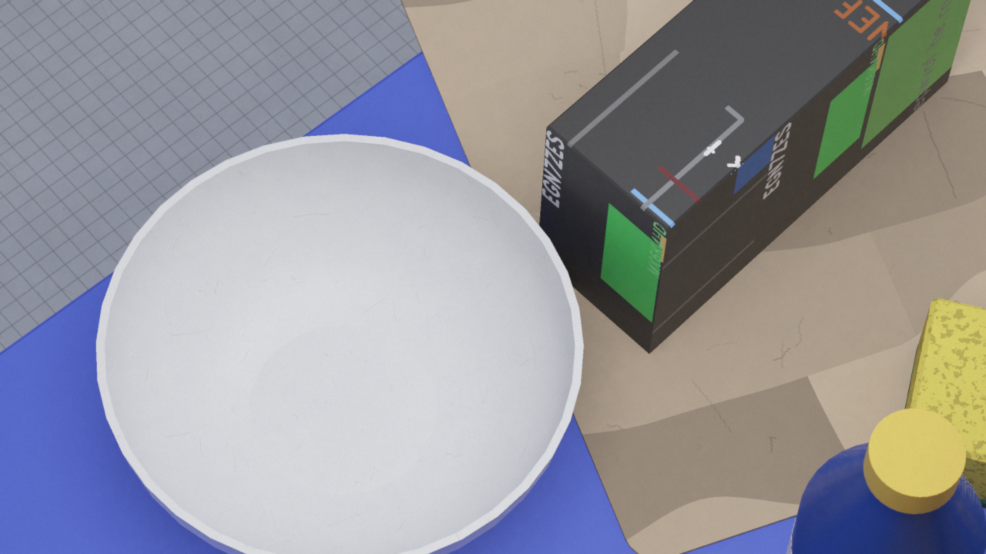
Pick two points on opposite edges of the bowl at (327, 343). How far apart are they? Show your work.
Physical size ≈ 17.4 cm
Edge pixels: (96, 343), (582, 343)
Size in pixels = 582 − 96 = 486 px
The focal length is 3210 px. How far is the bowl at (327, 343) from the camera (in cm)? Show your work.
Depth = focal length × physical size ÷ size in pixels = 3210 × 17.4 ÷ 486 = 114.9 cm
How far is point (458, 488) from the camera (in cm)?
117.5
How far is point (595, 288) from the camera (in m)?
1.21
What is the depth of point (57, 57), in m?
2.05
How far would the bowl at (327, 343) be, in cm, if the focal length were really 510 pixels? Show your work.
Depth = focal length × physical size ÷ size in pixels = 510 × 17.4 ÷ 486 = 18.3 cm
